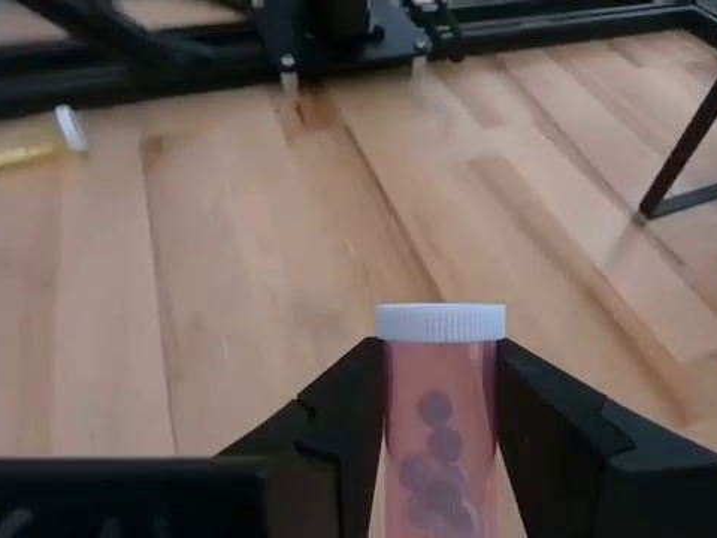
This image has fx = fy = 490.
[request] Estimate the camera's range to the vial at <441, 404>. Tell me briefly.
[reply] The camera is 3.7 inches from the vial at <441, 404>.
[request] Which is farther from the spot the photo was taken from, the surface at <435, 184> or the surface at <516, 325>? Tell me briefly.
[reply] the surface at <435, 184>
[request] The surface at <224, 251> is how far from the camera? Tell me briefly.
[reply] Roughly 10.7 inches from the viewpoint.
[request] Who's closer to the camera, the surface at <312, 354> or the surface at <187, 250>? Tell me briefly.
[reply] The surface at <312, 354> is nearer.
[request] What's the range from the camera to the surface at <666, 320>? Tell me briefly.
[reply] I'd estimate 9.5 inches.
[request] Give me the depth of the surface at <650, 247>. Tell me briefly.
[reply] The camera is 10.9 inches from the surface at <650, 247>.
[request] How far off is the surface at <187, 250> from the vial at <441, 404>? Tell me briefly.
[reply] It comes to 8.4 inches.
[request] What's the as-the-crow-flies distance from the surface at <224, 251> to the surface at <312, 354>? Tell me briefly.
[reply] Looks like 3.3 inches.
